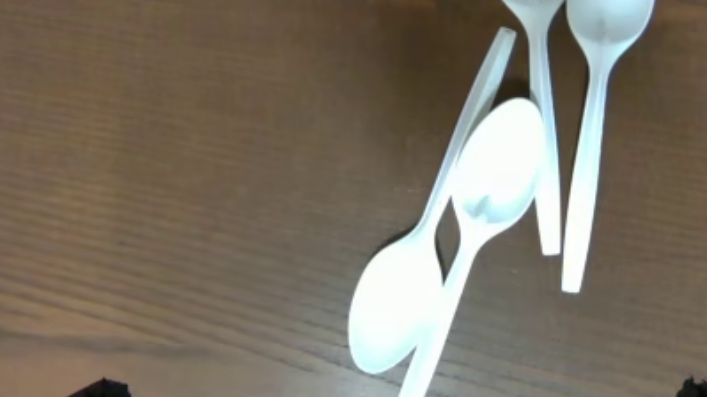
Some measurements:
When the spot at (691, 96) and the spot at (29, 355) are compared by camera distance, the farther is the spot at (29, 355).
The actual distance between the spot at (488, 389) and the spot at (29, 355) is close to 232 millimetres.
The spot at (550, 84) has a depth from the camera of 256 millimetres.
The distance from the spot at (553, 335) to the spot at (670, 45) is 141 millimetres.
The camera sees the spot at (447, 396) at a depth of 264 millimetres.
